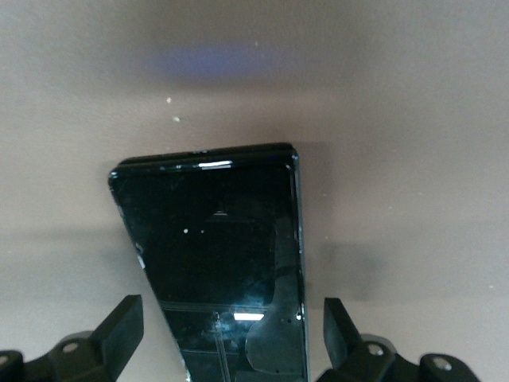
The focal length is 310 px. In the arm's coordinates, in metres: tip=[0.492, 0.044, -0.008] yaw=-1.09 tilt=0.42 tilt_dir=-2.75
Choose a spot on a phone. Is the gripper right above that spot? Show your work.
Phone: at (211, 216)
Going straight down, the gripper lands at: (236, 304)
Gap right in the image ≈ -0.007 m
Gap up in the image ≈ 0.065 m
Image right, in the arm's axes = (cos(yaw), sin(yaw)) = (cos(-1.09), sin(-1.09)) = (0.462, -0.887)
Image up, in the arm's axes = (-sin(yaw), cos(yaw)) = (0.887, 0.462)
Move = gap right × image right + gap up × image up = -0.007 × (0.462, -0.887) + 0.065 × (0.887, 0.462) = (0.054, 0.036) m
New position = tip + move = (0.492, 0.044) + (0.054, 0.036) = (0.546, 0.080) m
Distance to move = √(0.054² + 0.036²) = 0.065 m
Lined up (within 0.02 m)? 0.065 ≥ 0.02, so no
